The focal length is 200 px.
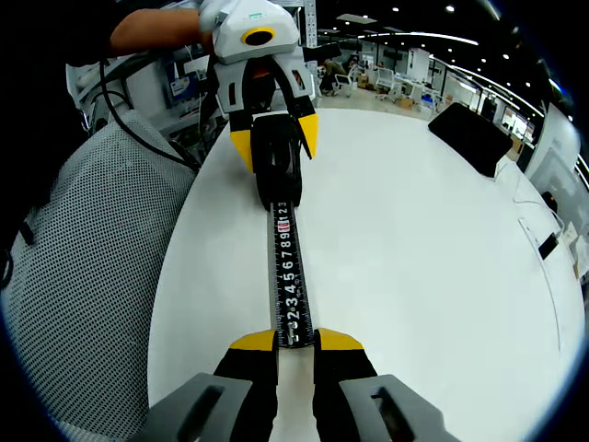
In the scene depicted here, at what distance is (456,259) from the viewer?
0.156m

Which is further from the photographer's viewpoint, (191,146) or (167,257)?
(191,146)

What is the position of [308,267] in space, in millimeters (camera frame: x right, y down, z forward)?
(11, 28, 163)

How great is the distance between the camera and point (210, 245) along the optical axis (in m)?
0.181

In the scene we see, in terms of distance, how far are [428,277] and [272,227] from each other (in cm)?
15.5

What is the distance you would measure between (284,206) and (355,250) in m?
0.080

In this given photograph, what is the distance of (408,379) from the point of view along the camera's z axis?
98 mm

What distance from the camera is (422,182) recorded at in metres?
0.231

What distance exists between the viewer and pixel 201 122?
87.1cm

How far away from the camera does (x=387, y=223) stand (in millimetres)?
188

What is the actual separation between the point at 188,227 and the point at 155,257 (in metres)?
0.057

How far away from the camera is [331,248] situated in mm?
173

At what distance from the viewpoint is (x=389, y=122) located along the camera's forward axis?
1.238 ft

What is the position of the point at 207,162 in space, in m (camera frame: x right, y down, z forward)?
(-0.148, -0.119, 0.287)

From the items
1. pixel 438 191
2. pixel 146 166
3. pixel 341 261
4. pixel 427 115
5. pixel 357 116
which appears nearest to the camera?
pixel 341 261

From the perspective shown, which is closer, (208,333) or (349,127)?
(208,333)

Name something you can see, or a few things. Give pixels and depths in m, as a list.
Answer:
- blade (286, 268): 0.151 m

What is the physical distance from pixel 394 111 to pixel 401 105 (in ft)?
2.363
